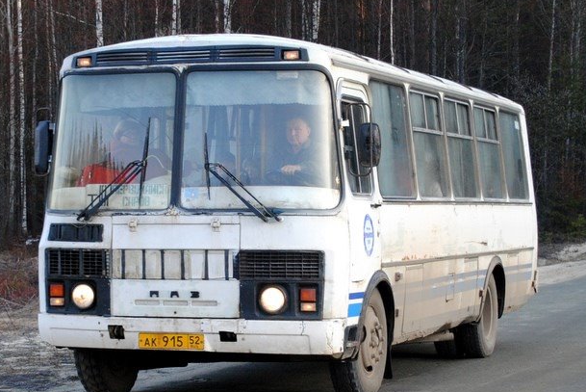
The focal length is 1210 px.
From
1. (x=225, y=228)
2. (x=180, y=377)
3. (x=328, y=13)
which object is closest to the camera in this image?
(x=225, y=228)

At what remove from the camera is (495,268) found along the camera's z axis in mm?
14367

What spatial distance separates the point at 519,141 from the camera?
16088 millimetres

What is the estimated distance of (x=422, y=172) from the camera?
11984mm

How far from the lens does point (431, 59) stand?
5000 centimetres

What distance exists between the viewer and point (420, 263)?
1155 cm

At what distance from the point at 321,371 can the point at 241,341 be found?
131 inches

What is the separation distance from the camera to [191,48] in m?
9.85

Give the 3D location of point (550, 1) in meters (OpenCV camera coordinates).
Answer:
(11.59, -8.74, 54.95)

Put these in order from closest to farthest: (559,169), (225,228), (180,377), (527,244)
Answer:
(225,228) → (180,377) → (527,244) → (559,169)

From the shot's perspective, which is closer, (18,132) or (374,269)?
(374,269)

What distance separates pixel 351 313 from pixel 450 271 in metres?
3.19

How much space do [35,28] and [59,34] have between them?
1.27 metres

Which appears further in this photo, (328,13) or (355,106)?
(328,13)

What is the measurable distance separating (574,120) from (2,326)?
98.9ft

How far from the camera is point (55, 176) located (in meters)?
10.0

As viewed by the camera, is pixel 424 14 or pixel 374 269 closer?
pixel 374 269

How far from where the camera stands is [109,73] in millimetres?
10042

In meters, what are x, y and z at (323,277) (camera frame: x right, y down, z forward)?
(0.23, 0.62, 9.23)

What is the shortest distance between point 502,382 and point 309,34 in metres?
30.9

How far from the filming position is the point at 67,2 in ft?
168

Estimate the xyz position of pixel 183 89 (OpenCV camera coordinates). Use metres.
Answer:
(-0.89, -0.86, 9.80)

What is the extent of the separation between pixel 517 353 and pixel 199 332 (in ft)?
18.6
